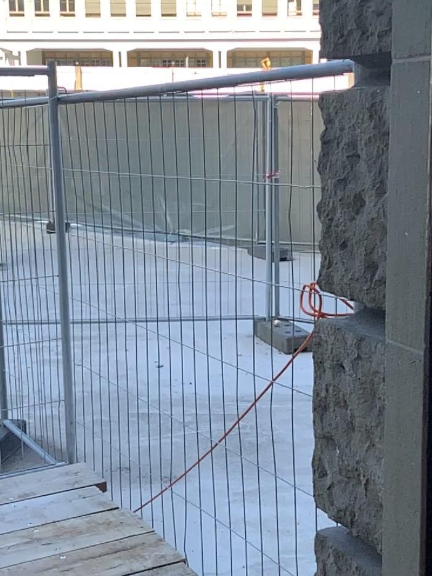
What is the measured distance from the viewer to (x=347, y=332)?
2.09 metres

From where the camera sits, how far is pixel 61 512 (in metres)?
3.97

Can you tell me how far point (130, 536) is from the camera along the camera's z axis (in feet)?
12.0

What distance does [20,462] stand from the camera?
463cm

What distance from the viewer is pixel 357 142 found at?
1.98 meters

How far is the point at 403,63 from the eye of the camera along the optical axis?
1637 mm

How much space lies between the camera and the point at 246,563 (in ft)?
13.5

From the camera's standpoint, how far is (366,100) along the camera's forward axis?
192 cm

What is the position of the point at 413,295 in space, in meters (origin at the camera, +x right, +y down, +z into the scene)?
(0.33, 0.01, 1.66)

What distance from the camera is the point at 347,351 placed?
2071 mm
